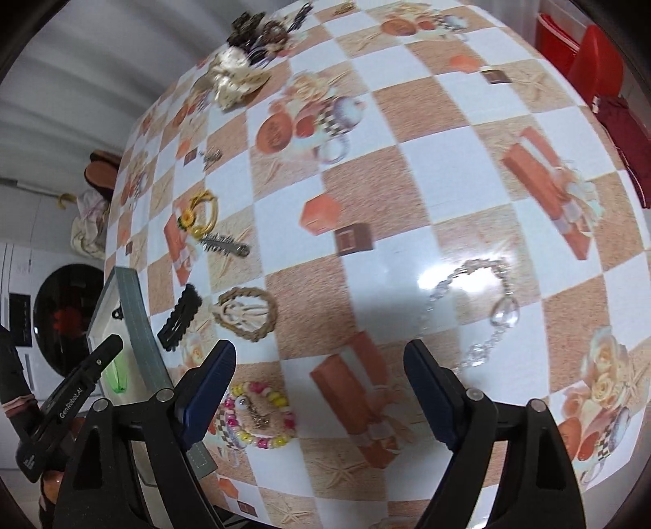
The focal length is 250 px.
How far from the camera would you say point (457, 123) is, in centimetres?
14.0 centimeters
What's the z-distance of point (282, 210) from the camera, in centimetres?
19.3 centimeters
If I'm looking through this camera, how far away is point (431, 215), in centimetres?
14.7 centimeters
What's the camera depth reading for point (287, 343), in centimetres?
18.0 centimeters
